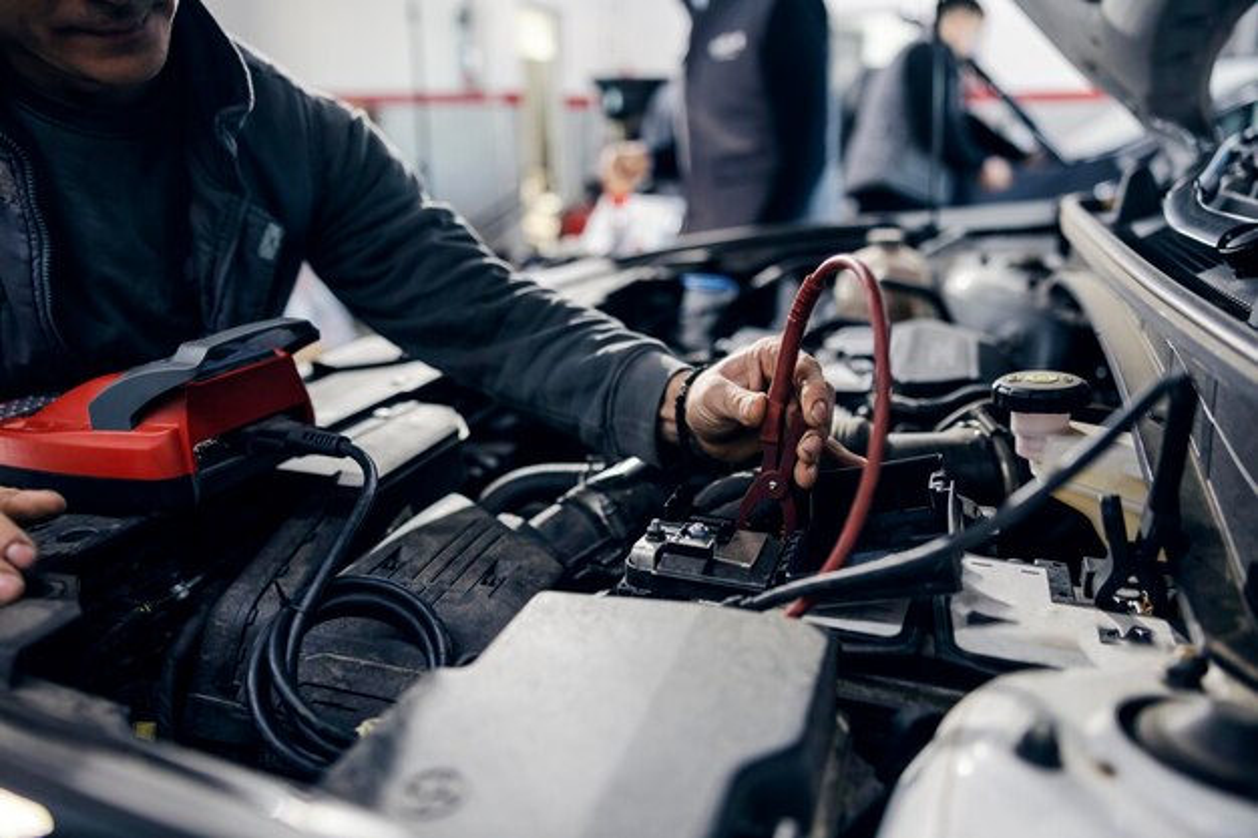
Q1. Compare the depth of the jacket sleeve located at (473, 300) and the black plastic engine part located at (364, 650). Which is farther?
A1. jacket sleeve

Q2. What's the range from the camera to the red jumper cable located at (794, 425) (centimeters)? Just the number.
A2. 108.0

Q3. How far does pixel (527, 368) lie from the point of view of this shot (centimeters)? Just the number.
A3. 134.8

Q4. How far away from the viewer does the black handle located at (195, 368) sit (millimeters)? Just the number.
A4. 1065

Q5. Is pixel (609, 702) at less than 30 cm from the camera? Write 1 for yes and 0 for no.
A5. 0

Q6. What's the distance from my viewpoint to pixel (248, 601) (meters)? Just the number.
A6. 1.094

